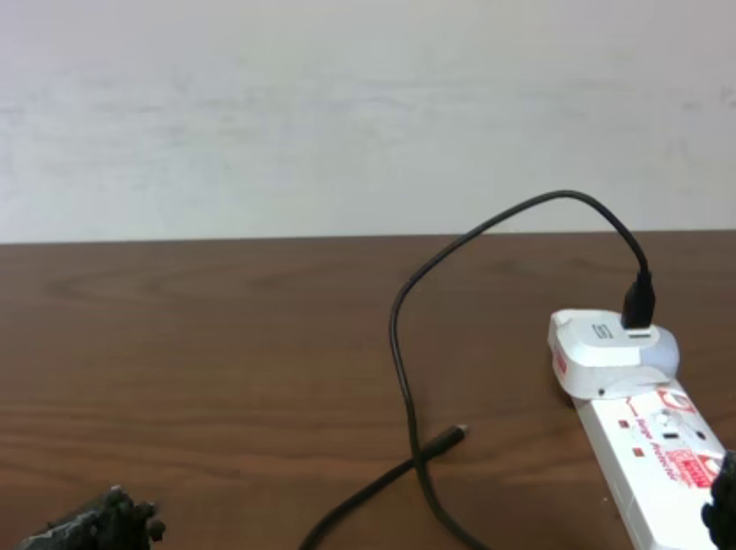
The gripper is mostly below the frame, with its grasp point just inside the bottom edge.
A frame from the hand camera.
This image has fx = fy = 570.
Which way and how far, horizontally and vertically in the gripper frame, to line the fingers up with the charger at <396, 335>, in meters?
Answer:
Left 0.008 m; down 0.127 m
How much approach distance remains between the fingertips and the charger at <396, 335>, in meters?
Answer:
Around 0.325 m
